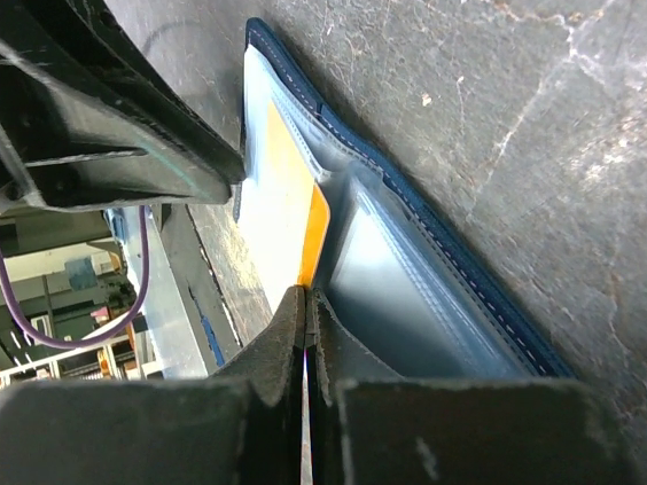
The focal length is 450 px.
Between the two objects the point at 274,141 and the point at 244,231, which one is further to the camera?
the point at 244,231

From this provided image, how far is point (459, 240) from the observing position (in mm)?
102

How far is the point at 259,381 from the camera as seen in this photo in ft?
0.25

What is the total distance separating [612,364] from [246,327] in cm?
21.6

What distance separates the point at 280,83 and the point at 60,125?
9.4cm

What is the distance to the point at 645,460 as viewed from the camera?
78 mm

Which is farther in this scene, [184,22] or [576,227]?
[184,22]

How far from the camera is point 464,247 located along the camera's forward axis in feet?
0.33

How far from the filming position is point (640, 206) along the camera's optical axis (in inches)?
2.73

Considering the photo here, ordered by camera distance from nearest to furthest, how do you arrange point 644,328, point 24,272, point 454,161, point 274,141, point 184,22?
point 644,328
point 454,161
point 274,141
point 184,22
point 24,272

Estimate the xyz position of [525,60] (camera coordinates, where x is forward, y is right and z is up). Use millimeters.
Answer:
(80, 36, 32)

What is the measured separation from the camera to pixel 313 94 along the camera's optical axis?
0.13m

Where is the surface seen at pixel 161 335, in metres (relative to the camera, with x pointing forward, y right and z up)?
(0.629, -0.230, -0.132)

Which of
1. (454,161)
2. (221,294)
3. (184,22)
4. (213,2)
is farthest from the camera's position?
(221,294)

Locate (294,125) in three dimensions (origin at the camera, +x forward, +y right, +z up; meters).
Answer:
(0.136, -0.009, 0.036)

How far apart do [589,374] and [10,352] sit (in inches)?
236.36

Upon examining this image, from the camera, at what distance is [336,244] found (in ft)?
0.43

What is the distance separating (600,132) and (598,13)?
0.02m

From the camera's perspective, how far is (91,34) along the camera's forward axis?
0.17 m

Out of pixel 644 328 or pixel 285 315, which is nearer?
pixel 644 328

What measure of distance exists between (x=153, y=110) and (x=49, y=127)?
40 millimetres

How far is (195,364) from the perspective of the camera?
1.433ft

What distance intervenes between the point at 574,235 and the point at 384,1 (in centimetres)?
6.9
